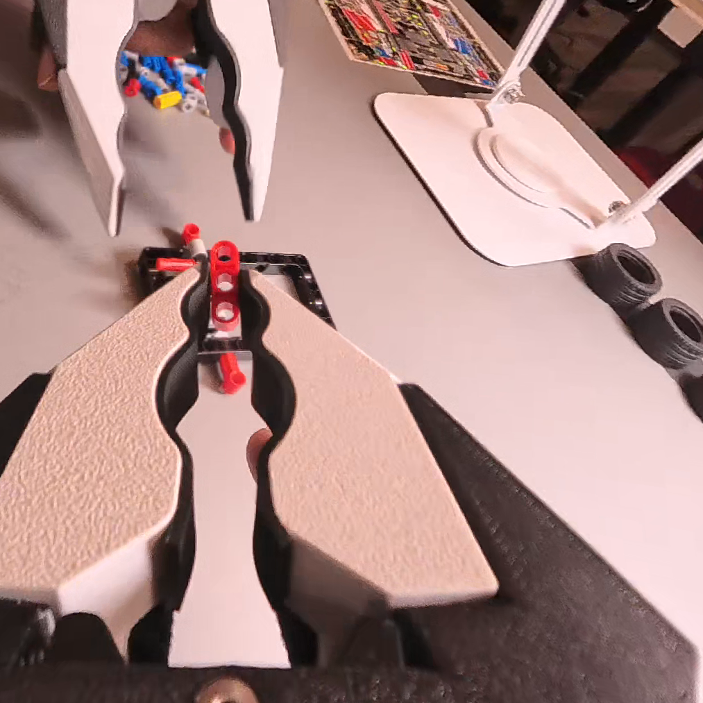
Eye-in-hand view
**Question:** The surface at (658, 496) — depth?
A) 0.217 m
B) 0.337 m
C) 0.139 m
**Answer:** B

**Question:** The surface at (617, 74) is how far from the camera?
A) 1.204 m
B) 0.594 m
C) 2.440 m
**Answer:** C

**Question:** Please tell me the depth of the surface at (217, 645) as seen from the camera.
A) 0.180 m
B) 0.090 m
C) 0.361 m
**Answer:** A

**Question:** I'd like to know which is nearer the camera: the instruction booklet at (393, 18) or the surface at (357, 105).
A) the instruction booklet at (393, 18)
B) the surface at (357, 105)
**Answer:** B

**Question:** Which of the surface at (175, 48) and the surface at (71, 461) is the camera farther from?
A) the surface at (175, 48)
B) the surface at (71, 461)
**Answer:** A

